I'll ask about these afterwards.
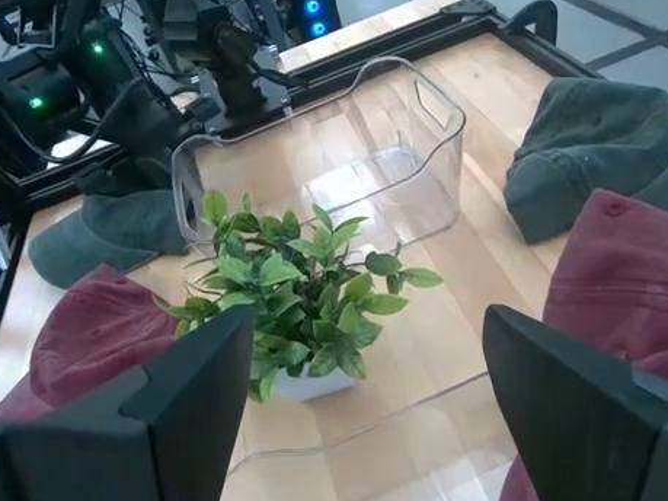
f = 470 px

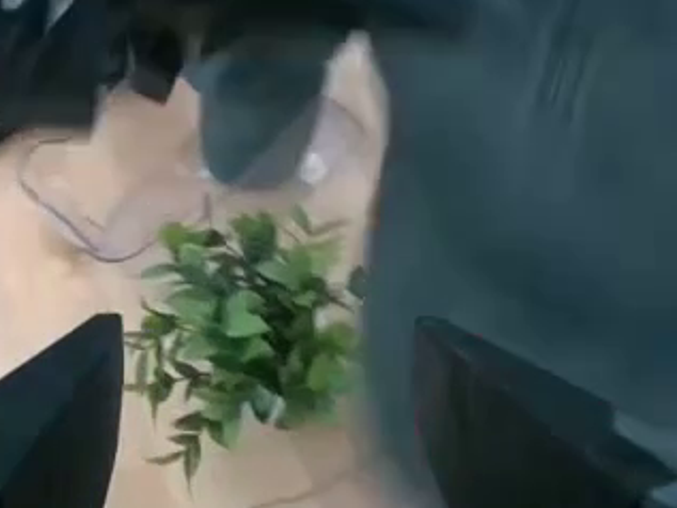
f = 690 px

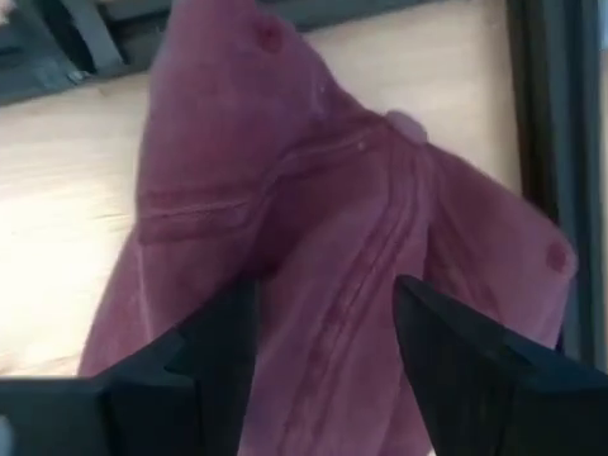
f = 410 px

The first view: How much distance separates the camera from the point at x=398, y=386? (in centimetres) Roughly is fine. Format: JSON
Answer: {"value_cm": 36}
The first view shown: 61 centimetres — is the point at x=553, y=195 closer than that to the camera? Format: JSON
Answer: {"value": true}
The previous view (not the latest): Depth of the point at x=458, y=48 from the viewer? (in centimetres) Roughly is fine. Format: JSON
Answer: {"value_cm": 21}
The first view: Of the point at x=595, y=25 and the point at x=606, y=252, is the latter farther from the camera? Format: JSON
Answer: {"value": false}
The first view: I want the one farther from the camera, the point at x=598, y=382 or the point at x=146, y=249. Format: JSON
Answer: {"value": "point at x=146, y=249"}
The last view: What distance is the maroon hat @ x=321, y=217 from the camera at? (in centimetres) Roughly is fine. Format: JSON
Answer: {"value_cm": 14}
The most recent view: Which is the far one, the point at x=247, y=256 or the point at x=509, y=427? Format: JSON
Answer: {"value": "point at x=247, y=256"}
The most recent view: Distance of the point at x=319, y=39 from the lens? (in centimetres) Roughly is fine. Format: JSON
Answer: {"value_cm": 15}
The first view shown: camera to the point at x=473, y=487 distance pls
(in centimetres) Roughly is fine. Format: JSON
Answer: {"value_cm": 31}
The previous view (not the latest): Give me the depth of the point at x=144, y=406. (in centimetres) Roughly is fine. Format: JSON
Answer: {"value_cm": 51}
